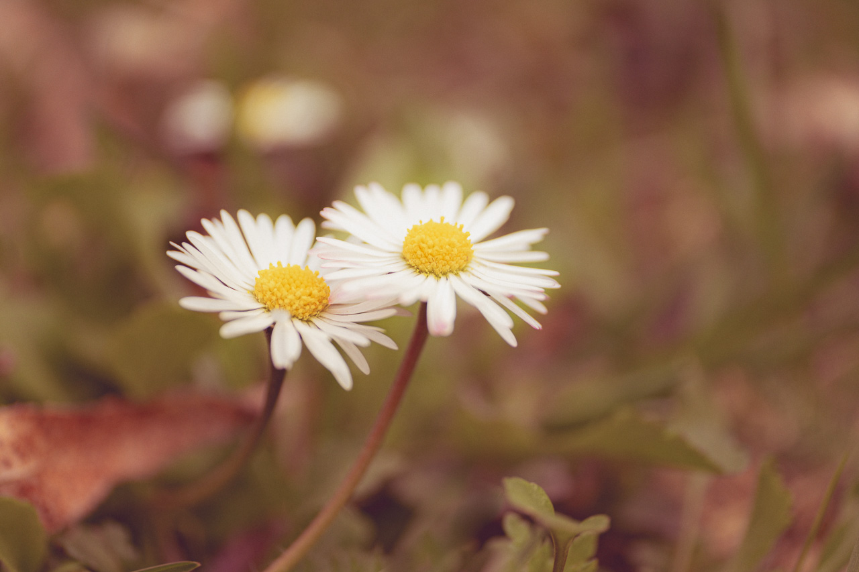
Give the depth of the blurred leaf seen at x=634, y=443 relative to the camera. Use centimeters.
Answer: Looks like 10.5 centimeters.
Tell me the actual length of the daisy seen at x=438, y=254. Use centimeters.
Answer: It measures roughly 2.5 centimeters.
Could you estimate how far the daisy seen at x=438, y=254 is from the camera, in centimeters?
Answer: Estimated at 8.6 centimeters.
